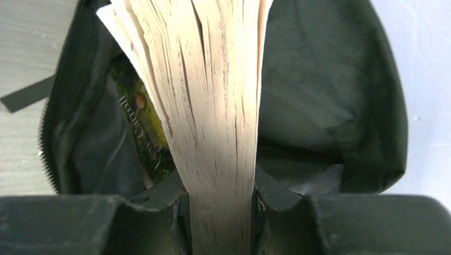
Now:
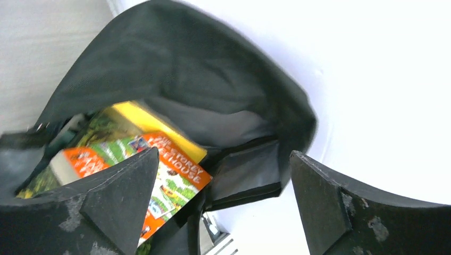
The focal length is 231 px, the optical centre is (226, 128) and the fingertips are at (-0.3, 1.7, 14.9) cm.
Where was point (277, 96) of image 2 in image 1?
[374, 128]
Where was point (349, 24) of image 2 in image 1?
out of view
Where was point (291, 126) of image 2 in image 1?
[367, 163]
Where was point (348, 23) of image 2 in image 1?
out of view
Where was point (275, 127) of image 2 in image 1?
[346, 154]
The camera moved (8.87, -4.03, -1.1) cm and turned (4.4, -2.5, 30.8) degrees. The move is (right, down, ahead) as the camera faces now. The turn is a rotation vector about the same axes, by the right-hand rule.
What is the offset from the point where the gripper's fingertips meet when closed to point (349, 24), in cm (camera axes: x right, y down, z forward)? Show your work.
Match in image 1: out of view, so can't triangulate
Depth by eye ~ 22.8 cm
Right of the camera ~ 12.3 cm
Down from the camera ~ -10.4 cm
Offset = (right, down, depth) - fingertips = (12.3, -10.4, 22.8) - (-0.3, 1.7, 14.9) = (12.6, -12.1, 7.9) cm
Between the fingers? no
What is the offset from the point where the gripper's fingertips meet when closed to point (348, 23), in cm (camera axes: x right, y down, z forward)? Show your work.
Match in image 1: out of view, so can't triangulate
Depth by eye ~ 22.8 cm
Right of the camera = (x - centre x) * depth / focal length = (348 - 226) * 22.8 / 231 = 12.0 cm
Down from the camera = (y - centre y) * depth / focal length = (23 - 128) * 22.8 / 231 = -10.4 cm
Offset = (right, down, depth) - fingertips = (12.0, -10.4, 22.8) - (-0.3, 1.7, 14.9) = (12.3, -12.1, 7.9) cm
Between the fingers? no
